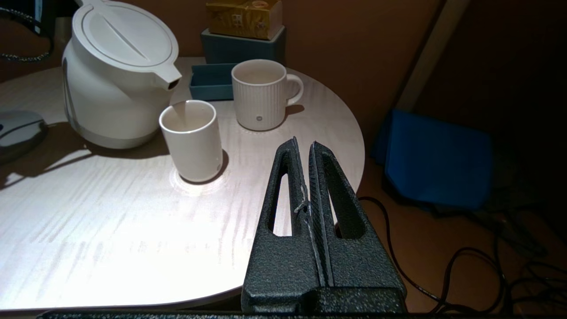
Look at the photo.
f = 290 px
(1) Estimate the camera's range to the spout at (170, 81). Report lengths in centimeters. Round it. Spell it out.
Solution: Thirty-five centimetres.
(2) Which one is more distant from the lens: the spot at pixel (165, 166) or the spot at pixel (441, 114)?
Solution: The spot at pixel (441, 114).
(3) Need depth of the spot at pixel (144, 232) from the camera. Report lengths in centimeters. Round it. Spell it out.
Solution: Thirty-five centimetres.
(4) Looking at this photo, is the spot at pixel (514, 181) farther from the camera than the spot at pixel (58, 238)?
Solution: Yep.
(5) camera to the spot at pixel (500, 184) distance pls
Report lengths in centimeters. Round it. Spell it out.
Solution: Seventy centimetres.
(6) How far is the spot at pixel (480, 259) from me, looking through this camera? Report lengths in centimeters. Round it. Spell it out.
Solution: Sixty-two centimetres.
(7) What's the distance between the spout at (170, 81) and the spot at pixel (514, 181)? Report lengths in centimeters. Round it. Spell it out.
Solution: Eighty-one centimetres.
